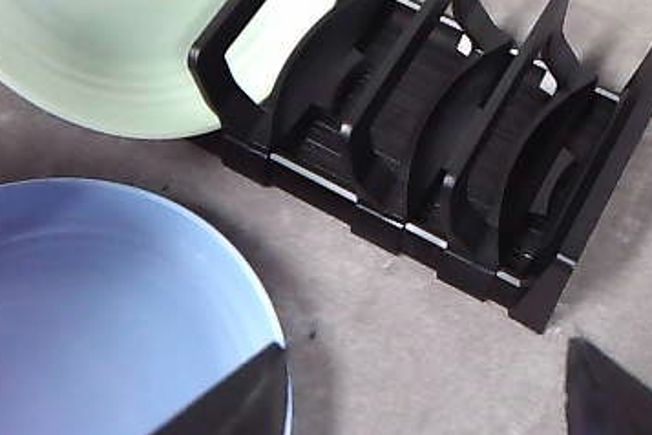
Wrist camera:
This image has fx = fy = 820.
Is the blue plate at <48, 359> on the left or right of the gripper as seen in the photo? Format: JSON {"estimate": "left"}
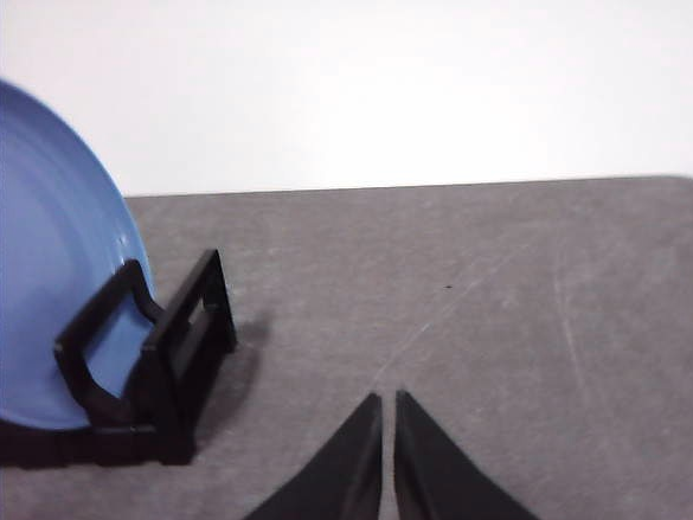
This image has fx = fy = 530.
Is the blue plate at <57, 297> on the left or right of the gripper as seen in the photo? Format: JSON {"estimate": "left"}
